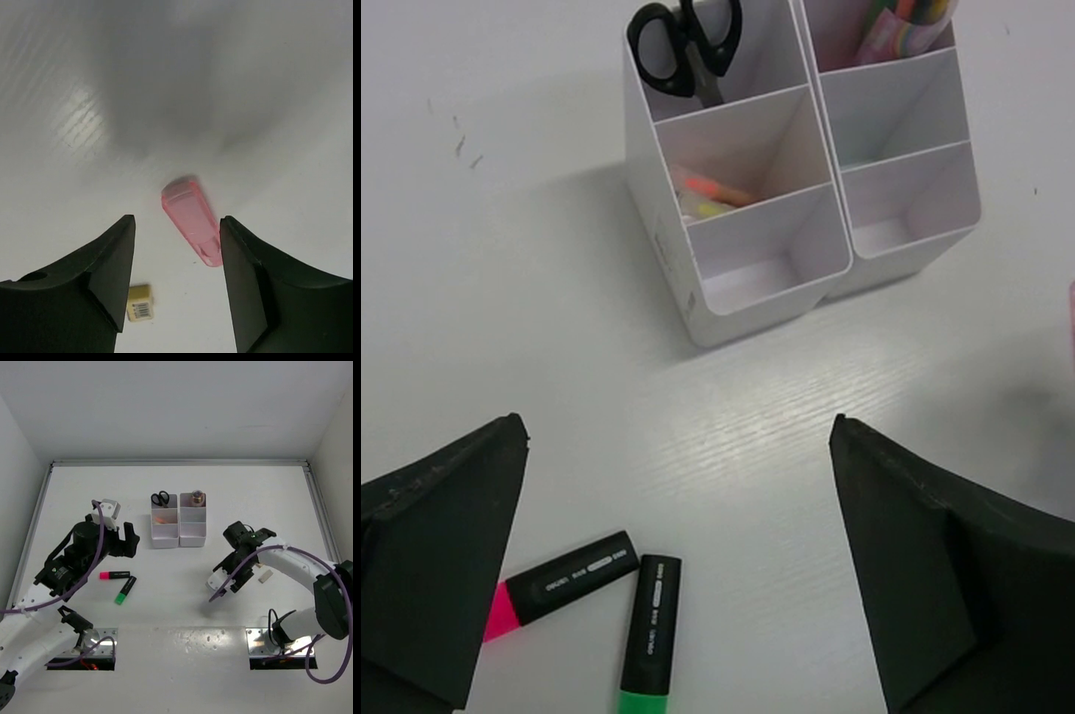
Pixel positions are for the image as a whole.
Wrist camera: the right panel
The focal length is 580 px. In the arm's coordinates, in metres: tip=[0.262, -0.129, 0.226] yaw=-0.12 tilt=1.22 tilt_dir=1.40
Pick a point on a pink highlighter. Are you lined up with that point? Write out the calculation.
Pink highlighter: pixel (556, 580)
Spot straight below the gripper: (643, 508)
Gap right in the picture ~ -0.049 m
Gap up in the picture ~ -0.040 m
Picture right, in the arm's axes = (cos(yaw), sin(yaw)) = (cos(-0.12), sin(-0.12)) = (0.993, -0.120)
Picture up, in the arm's axes = (-sin(yaw), cos(yaw)) = (0.120, 0.993)
Move = gap right * picture right + gap up * picture up = -0.049 * (0.993, -0.120) + (-0.040) * (0.120, 0.993) = (-0.053, -0.034) m
Target = tip + move = (0.262, -0.129) + (-0.053, -0.034) = (0.209, -0.163) m
Distance to move = sqrt((-0.053)**2 + (-0.034)**2) = 0.063 m
Lined up (within 0.02 m)? 0.063 >= 0.02, so no
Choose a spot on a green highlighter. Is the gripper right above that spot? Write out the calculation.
Green highlighter: pixel (650, 625)
Spot straight below the gripper: (643, 508)
Gap right in the picture ~ 0.005 m
Gap up in the picture ~ -0.065 m
Picture right, in the arm's axes = (cos(yaw), sin(yaw)) = (cos(-0.12), sin(-0.12)) = (0.993, -0.120)
Picture up, in the arm's axes = (-sin(yaw), cos(yaw)) = (0.120, 0.993)
Move = gap right * picture right + gap up * picture up = 0.005 * (0.993, -0.120) + (-0.065) * (0.120, 0.993) = (-0.003, -0.065) m
Target = tip + move = (0.262, -0.129) + (-0.003, -0.065) = (0.259, -0.194) m
Distance to move = sqrt((-0.003)**2 + (-0.065)**2) = 0.065 m
Lined up (within 0.02 m)? 0.065 >= 0.02, so no
